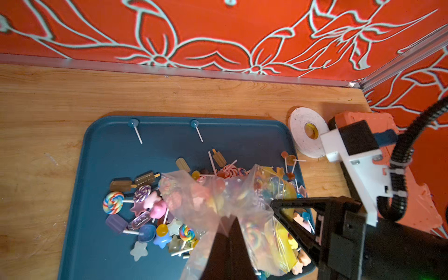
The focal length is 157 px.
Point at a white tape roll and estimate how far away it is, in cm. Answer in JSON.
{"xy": [303, 135], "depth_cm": 37.3}
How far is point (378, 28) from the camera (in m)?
0.368
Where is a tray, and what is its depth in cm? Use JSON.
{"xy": [108, 242], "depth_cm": 20.8}
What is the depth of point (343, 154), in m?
0.156
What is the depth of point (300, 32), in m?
0.341
